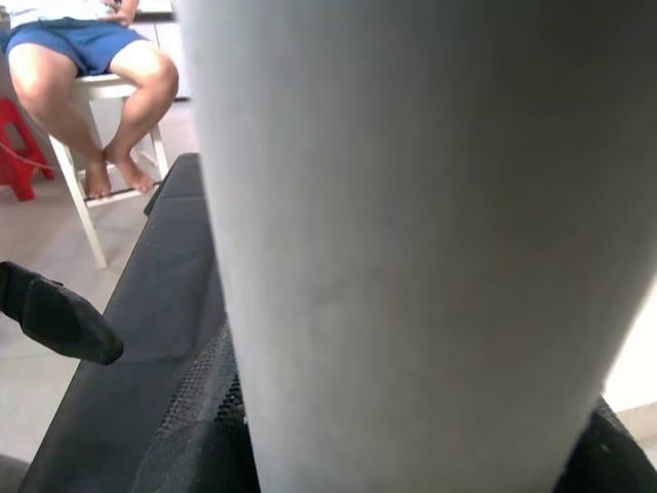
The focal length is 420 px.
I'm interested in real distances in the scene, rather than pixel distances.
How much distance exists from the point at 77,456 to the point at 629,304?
0.273 metres

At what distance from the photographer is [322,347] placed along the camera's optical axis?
0.056 m

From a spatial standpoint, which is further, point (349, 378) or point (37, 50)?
point (37, 50)

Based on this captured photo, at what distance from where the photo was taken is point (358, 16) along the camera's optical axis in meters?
0.041

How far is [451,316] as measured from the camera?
52 millimetres

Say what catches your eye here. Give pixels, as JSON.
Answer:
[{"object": "seated person", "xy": [87, 72]}]

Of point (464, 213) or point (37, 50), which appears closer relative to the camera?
point (464, 213)

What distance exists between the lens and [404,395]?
2.25 inches

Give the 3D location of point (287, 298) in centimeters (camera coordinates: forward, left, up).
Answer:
(5.4, 0.6, -0.7)

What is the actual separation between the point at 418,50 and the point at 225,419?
5.6cm

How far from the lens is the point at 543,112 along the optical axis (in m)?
0.042

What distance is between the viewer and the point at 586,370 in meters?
0.058

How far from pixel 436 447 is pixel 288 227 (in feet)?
0.128

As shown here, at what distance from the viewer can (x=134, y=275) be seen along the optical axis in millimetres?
368

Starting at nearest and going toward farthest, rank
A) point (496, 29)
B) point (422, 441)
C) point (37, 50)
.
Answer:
point (496, 29) → point (422, 441) → point (37, 50)

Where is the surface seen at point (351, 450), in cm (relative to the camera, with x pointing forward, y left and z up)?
(6.1, -0.3, -3.0)

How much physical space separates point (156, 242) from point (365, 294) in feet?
1.316

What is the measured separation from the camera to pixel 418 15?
40mm
